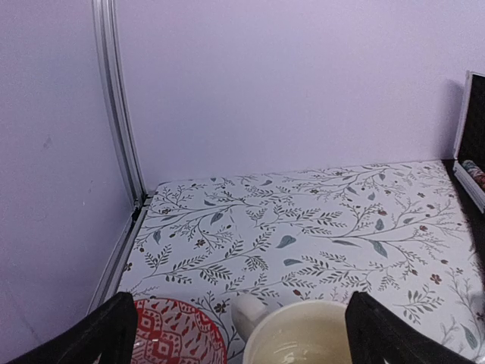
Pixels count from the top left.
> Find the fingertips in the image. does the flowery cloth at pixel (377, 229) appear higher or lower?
Higher
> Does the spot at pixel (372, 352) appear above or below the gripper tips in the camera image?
Below
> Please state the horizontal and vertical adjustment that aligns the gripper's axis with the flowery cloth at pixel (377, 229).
Right 0.201 m; down 0.126 m
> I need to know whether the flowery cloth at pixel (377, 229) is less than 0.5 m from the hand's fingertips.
Yes
